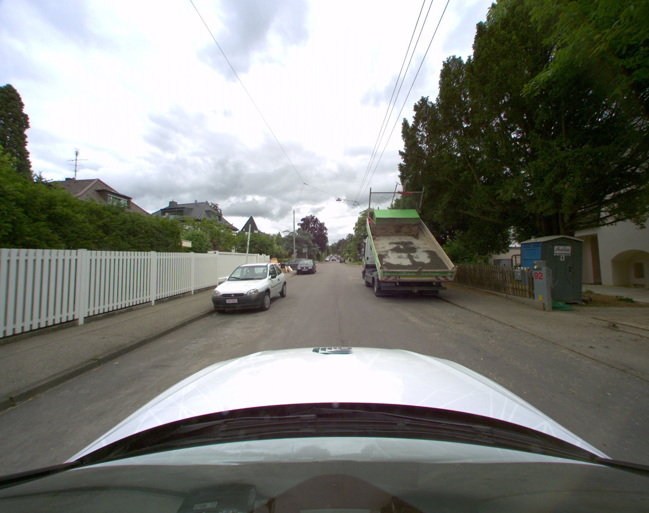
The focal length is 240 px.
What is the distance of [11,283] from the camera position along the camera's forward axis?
432 centimetres

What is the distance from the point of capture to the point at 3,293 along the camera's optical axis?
4243 millimetres

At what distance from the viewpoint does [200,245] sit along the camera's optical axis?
2158 cm

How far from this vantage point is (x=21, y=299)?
14.6 ft

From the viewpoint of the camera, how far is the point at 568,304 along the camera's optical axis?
7756 mm

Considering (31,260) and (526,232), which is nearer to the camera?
(31,260)

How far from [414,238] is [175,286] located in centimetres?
951

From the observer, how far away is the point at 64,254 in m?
5.16

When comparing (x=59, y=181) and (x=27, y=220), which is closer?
(x=27, y=220)

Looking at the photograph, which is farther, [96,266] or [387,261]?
[387,261]

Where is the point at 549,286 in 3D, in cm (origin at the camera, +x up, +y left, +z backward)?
(-93, -656, -724)

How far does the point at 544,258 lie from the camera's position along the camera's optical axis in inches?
311

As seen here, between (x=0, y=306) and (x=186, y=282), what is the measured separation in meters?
5.29

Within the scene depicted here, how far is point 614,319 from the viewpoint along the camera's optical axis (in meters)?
5.57

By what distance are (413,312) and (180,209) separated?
46.9m

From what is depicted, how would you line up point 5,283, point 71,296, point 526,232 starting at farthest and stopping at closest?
point 526,232 > point 71,296 > point 5,283

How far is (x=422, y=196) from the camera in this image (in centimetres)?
1098

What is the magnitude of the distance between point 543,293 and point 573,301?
214 centimetres

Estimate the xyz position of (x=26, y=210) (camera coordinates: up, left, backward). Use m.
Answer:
(0.89, 6.09, -4.89)

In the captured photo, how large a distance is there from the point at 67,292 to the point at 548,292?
42.7ft

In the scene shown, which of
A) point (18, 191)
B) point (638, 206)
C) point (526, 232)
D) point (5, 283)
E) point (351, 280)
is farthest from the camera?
point (351, 280)

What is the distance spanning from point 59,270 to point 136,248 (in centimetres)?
274

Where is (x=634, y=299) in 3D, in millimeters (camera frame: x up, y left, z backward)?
(-1526, -10606, -8434)
